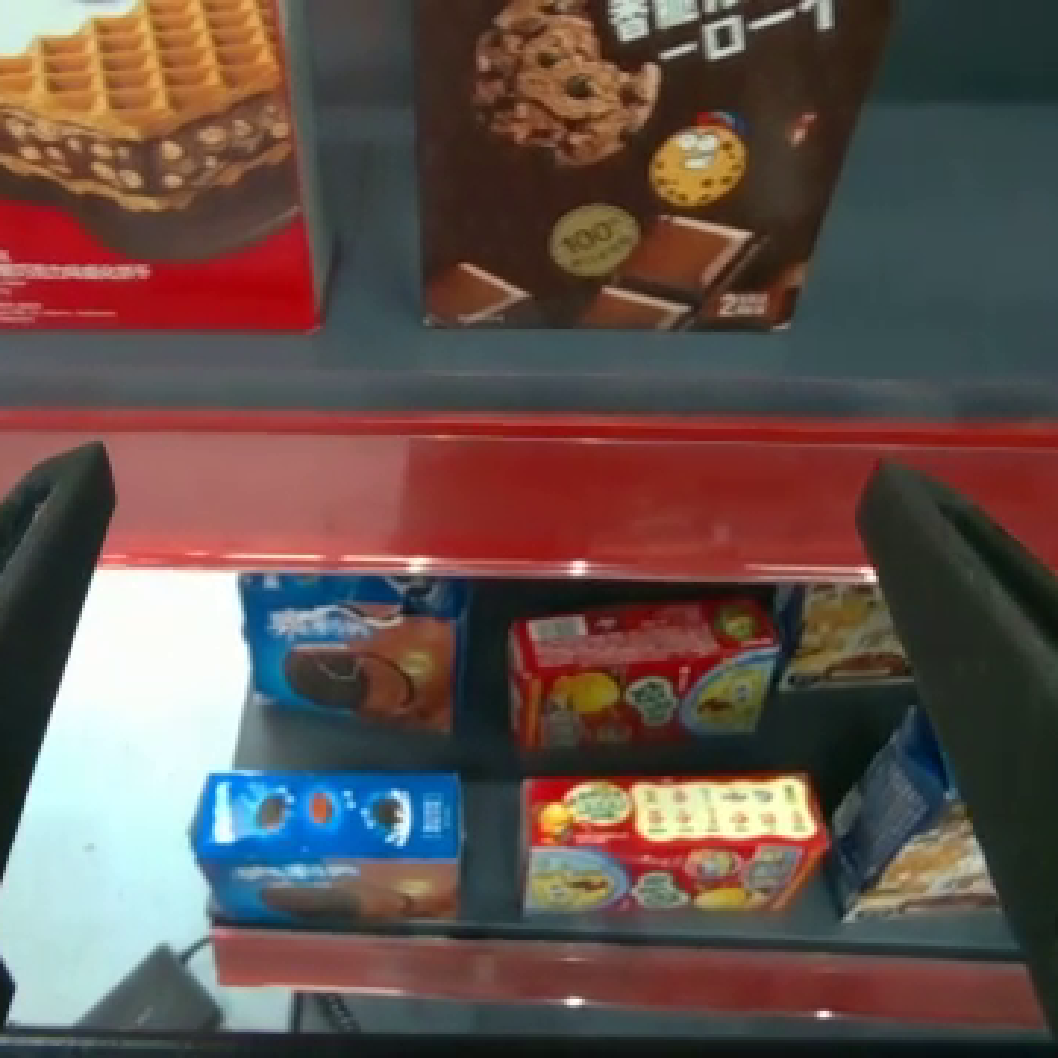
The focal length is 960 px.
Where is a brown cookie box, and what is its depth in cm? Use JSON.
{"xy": [645, 148], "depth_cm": 20.3}
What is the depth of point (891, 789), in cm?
46.1
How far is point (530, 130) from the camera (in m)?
0.202
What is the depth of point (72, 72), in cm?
19.7
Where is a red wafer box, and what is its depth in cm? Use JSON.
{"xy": [101, 148], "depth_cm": 20.7}
